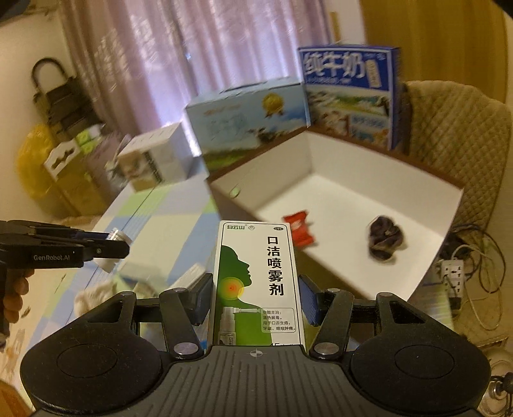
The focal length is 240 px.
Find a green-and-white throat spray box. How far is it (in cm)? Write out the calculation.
Position in the image: (256, 285)
Edges: (215, 283), (298, 284)
Size in the image = sqrt((298 - 215)^2 + (284 - 283)^2) = 83 px
Physical size: about 4.7 cm
Distance = focal length * physical size / size in the image = 240 * 4.7 / 83 = 13.6 cm
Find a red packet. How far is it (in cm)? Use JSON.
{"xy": [300, 228], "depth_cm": 39.5}
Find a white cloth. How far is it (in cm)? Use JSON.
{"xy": [93, 298], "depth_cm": 34.2}
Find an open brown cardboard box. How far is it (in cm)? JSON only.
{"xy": [353, 205], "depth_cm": 43.8}
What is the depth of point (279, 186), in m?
0.504
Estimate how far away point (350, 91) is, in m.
0.436
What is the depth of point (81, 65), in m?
1.235
